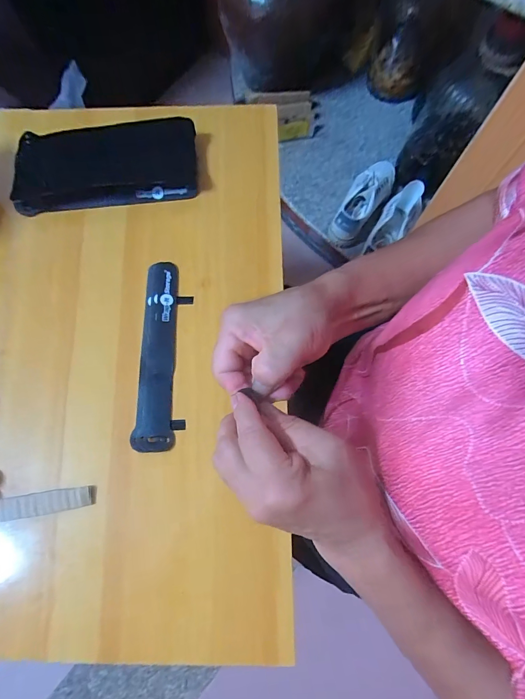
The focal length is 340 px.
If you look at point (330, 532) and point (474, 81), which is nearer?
point (330, 532)

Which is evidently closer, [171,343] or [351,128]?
[171,343]

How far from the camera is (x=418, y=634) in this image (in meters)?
0.193

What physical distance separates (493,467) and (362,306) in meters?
0.149

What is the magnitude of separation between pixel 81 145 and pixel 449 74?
2.341 feet

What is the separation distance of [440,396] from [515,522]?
0.076 meters

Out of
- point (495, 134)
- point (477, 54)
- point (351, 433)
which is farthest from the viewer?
point (477, 54)

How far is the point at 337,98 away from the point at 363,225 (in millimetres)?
388

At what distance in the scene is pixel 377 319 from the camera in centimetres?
30.1

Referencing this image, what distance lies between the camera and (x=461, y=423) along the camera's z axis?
195 mm

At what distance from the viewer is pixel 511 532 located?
0.152 meters

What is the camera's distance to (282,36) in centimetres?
99.1

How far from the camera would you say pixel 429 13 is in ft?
3.314

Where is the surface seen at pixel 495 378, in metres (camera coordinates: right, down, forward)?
(0.121, 0.022, 0.196)

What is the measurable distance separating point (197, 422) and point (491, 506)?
0.236 meters

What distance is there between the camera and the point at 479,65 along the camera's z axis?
763 mm

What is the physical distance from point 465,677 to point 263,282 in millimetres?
374

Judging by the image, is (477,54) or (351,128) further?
(351,128)

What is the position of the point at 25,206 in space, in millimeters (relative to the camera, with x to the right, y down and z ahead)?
(-263, -145, 387)

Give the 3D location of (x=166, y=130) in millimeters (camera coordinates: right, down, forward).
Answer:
(-113, -229, 427)

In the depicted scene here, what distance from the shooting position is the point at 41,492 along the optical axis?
281 millimetres

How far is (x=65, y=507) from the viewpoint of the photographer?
0.277 meters

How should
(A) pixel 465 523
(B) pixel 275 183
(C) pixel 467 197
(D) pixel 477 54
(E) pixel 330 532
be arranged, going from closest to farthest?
(A) pixel 465 523, (E) pixel 330 532, (B) pixel 275 183, (C) pixel 467 197, (D) pixel 477 54
